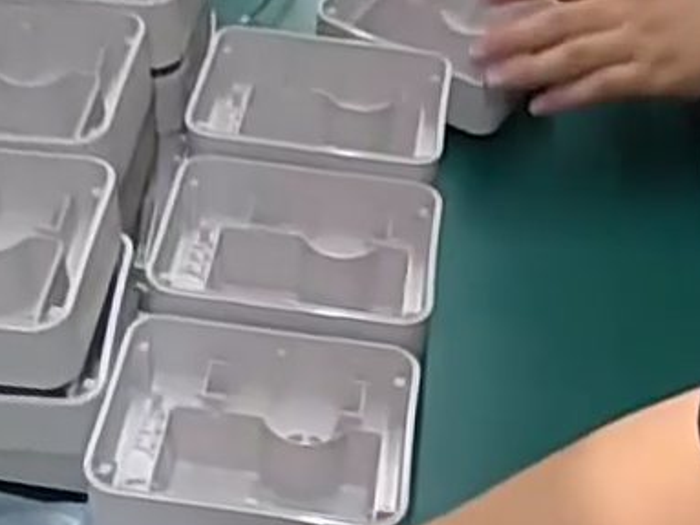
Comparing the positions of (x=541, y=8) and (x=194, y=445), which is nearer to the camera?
(x=194, y=445)

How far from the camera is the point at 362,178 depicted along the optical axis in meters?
0.60

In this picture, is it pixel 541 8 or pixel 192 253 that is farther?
pixel 541 8

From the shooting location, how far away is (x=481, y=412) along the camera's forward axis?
30.49 inches

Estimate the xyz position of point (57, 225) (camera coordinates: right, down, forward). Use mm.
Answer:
(-125, -16, 537)

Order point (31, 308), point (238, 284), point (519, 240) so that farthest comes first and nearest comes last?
point (519, 240) > point (238, 284) > point (31, 308)

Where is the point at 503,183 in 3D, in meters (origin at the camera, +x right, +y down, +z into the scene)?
(0.089, -0.046, 0.745)

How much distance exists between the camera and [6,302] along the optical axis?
0.51 meters

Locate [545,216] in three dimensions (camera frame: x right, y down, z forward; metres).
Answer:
(0.115, -0.027, 0.751)

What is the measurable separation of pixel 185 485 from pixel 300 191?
0.515 feet

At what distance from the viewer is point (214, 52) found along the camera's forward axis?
2.200 feet

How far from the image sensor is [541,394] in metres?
0.78

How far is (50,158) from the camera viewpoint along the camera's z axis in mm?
527

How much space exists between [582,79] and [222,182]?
218 millimetres

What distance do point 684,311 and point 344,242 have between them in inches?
10.25

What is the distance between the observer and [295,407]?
21.65 inches

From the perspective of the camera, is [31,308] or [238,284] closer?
[31,308]

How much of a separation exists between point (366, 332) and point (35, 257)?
0.14m

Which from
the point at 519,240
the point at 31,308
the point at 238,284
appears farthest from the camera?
the point at 519,240

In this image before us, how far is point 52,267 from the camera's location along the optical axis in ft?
1.65

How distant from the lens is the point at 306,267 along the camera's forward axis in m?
0.58

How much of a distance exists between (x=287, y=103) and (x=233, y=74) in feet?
0.23

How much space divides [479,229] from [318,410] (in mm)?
226
